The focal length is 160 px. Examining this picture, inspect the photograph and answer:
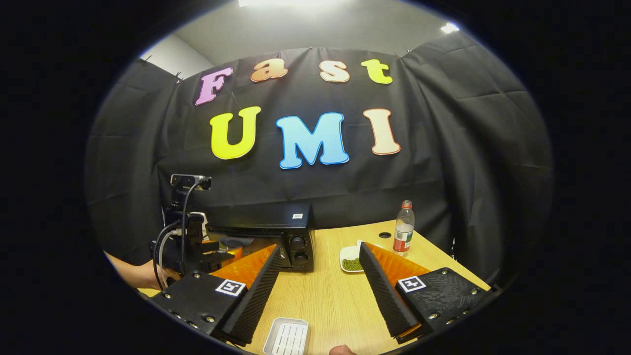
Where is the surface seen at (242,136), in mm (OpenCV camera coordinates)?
(-387, -263, 734)

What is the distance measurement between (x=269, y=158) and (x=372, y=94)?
2.276ft

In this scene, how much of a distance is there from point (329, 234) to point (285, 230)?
32.4 cm

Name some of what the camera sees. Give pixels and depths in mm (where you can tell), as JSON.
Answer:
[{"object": "bottle", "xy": [403, 227], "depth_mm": 394}, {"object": "wooden table", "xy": [330, 296], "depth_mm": 289}, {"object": "plate", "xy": [352, 261], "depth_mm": 419}, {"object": "oven", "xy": [276, 231], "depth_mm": 379}, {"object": "white slotted tray", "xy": [288, 337]}]

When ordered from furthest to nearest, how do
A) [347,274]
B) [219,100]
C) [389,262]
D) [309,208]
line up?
[219,100], [309,208], [347,274], [389,262]

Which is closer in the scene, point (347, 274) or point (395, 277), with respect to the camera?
point (395, 277)

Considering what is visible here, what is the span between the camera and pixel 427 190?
72.9 centimetres

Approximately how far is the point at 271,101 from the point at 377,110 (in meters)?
0.576

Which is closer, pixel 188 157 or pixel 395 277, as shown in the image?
pixel 395 277

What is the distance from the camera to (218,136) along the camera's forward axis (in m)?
0.723

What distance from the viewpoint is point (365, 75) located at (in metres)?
0.736

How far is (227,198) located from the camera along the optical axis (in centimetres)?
75.1

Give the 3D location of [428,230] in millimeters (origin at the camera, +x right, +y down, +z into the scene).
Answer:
(639, 324, 707)

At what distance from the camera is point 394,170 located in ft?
2.430

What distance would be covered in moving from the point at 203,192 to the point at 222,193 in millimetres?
144

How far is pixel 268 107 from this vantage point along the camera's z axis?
2.393 feet

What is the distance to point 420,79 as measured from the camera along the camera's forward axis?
68.5cm

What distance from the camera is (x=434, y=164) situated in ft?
2.370
